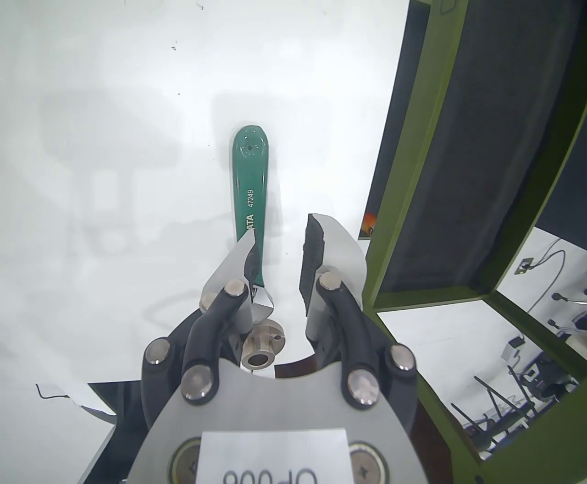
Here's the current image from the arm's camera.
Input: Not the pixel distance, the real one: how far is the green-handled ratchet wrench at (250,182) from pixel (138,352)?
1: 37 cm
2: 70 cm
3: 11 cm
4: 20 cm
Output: 4
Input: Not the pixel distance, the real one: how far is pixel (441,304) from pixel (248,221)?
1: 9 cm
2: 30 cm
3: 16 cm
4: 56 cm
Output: 4
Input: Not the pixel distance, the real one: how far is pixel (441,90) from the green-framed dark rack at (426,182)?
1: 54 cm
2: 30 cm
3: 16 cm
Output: 3
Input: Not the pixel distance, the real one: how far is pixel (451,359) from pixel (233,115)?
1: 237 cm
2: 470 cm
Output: 1
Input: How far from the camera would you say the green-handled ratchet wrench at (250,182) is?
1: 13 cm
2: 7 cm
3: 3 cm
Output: 1
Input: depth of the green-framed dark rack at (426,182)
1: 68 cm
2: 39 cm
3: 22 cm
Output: 2
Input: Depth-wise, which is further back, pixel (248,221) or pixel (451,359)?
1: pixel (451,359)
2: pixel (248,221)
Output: 1
